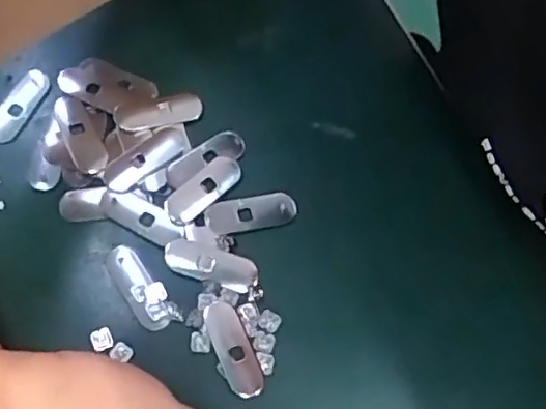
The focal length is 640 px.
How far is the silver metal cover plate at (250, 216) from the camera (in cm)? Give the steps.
Opposite edges: (205, 221), (297, 206)
Physical size ≈ 5.1 cm
Apparent size = √((297 - 205)² + (221 - 206)²) = 93 px
Depth = focal length × physical size / apparent size = 640 × 5.1 / 93 = 35.1 cm
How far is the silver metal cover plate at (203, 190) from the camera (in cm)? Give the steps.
Opposite edges: (170, 218), (236, 161)
Physical size ≈ 4.8 cm
Apparent size = √((236 - 170)² + (218 - 161)²) = 87 px
Depth = focal length × physical size / apparent size = 640 × 4.8 / 87 = 35.3 cm
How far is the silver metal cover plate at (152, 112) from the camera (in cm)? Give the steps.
Opposite edges: (115, 123), (202, 103)
Physical size ≈ 5.2 cm
Apparent size = √((202 - 115)² + (123 - 103)²) = 89 px
Depth = focal length × physical size / apparent size = 640 × 5.2 / 89 = 37.4 cm
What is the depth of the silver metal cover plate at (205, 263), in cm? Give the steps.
Opposite edges: (164, 249), (258, 279)
Physical size ≈ 5.2 cm
Apparent size = √((258 - 164)² + (279 - 249)²) = 99 px
Depth = focal length × physical size / apparent size = 640 × 5.2 / 99 = 33.6 cm
